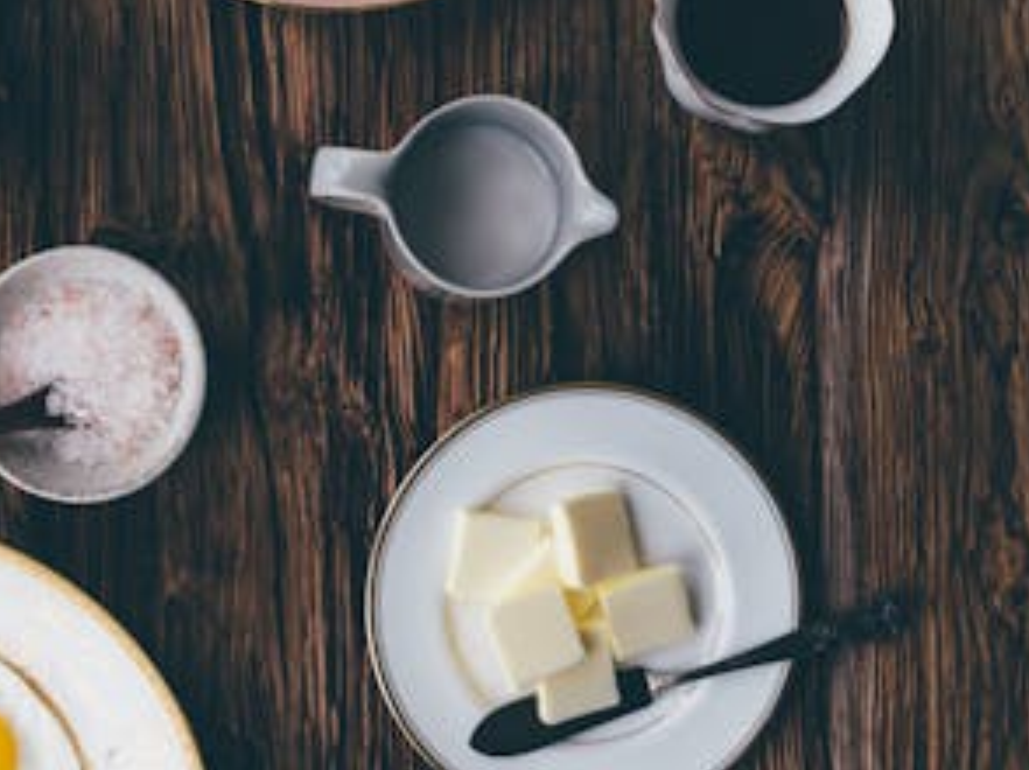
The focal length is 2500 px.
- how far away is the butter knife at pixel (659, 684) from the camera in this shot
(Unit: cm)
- 94.0 centimeters.
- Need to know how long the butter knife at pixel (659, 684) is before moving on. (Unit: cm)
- 17.2 centimeters.
